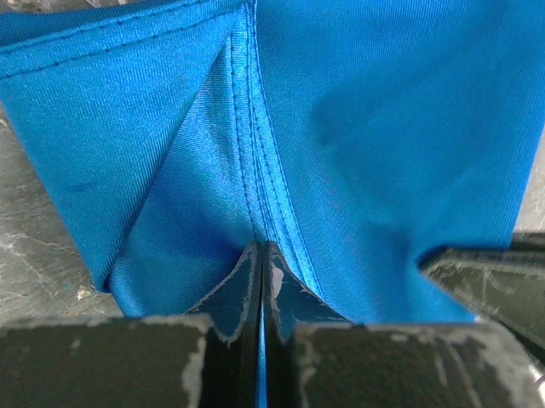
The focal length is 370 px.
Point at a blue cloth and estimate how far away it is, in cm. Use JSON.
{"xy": [320, 127], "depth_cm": 14.8}
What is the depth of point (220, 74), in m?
0.121
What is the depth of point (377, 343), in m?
0.032
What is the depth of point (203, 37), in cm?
10.9
